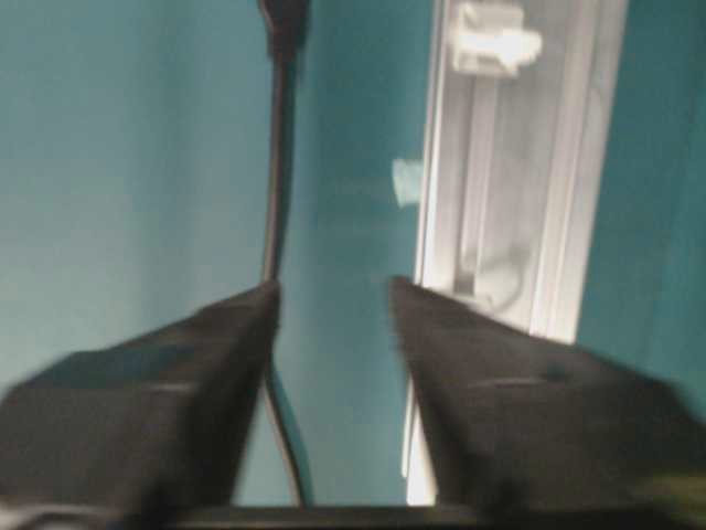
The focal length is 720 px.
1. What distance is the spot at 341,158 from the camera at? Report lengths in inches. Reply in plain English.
The photo places the spot at 341,158 at a depth of 10.7 in.
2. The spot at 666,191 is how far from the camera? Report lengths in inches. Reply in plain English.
The camera sees the spot at 666,191 at a depth of 11.1 in.
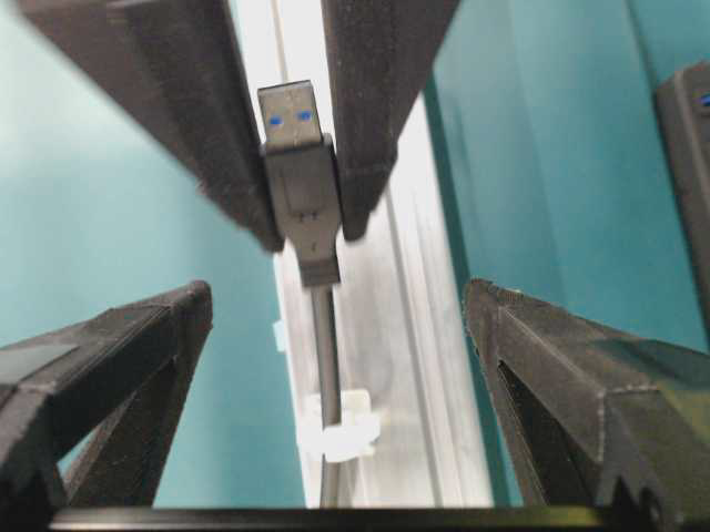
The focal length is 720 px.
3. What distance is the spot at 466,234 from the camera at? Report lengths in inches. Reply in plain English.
The photo places the spot at 466,234 at a depth of 10.7 in.
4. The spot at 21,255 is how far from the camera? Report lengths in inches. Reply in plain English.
The camera sees the spot at 21,255 at a depth of 10.5 in.
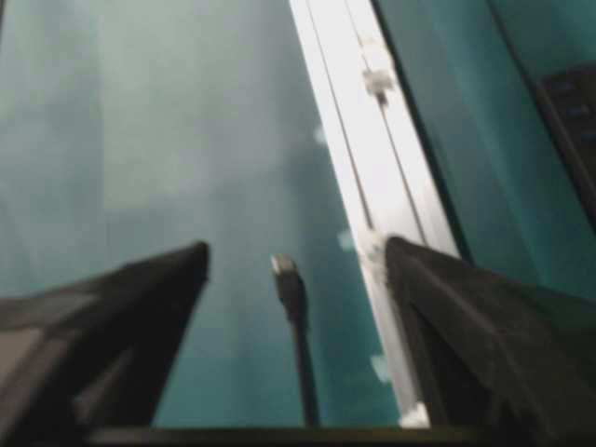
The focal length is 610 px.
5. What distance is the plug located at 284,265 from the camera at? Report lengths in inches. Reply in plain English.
The photo places the plug located at 284,265 at a depth of 16.6 in.
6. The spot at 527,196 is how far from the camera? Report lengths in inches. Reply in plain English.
The camera sees the spot at 527,196 at a depth of 15.8 in.
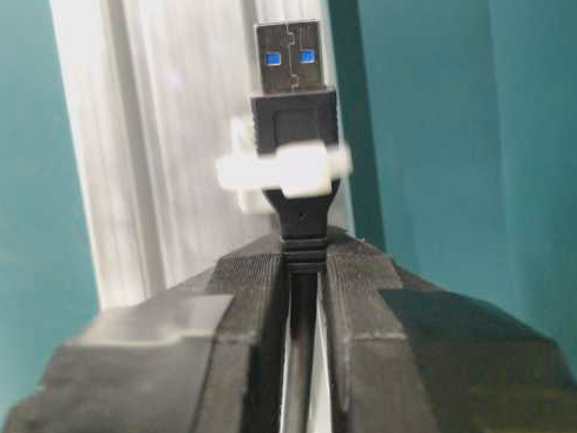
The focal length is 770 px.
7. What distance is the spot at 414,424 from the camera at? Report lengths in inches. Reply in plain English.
The photo places the spot at 414,424 at a depth of 2.7 in.
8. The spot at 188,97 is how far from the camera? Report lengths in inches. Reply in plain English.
The camera sees the spot at 188,97 at a depth of 7.5 in.
